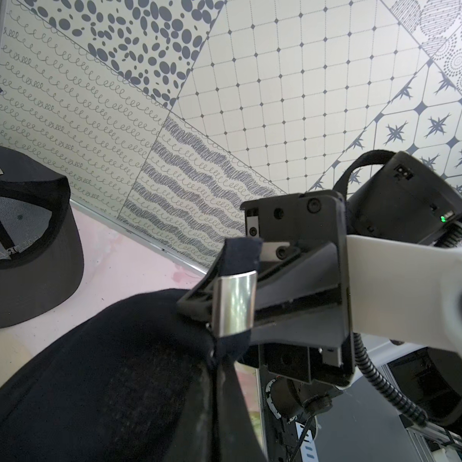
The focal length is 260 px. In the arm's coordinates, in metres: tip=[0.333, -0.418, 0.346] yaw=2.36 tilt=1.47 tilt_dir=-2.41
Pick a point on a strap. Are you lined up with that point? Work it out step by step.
Strap: pixel (240, 252)
Where the gripper would land if lowered straight down: (214, 371)
Gap right in the picture ≈ -0.012 m, ignoring height (the point only appears right of the landing spot because of the viewpoint)
Gap up in the picture ≈ 0.018 m
Picture right, in the arm's axes = (cos(yaw), sin(yaw)) = (cos(2.36), sin(2.36)) = (-0.710, 0.704)
Picture up, in the arm's axes = (-sin(yaw), cos(yaw)) = (-0.704, -0.710)
Move = gap right * picture right + gap up * picture up = -0.012 * (-0.710, 0.704) + 0.018 * (-0.704, -0.710) = (-0.004, -0.021) m
Target = tip + move = (0.333, -0.418) + (-0.004, -0.021) = (0.329, -0.439) m
Length of the move = sqrt((-0.004)^2 + (-0.021)^2) = 0.021 m
Lined up (within 0.02 m)? 0.021 >= 0.02, so no
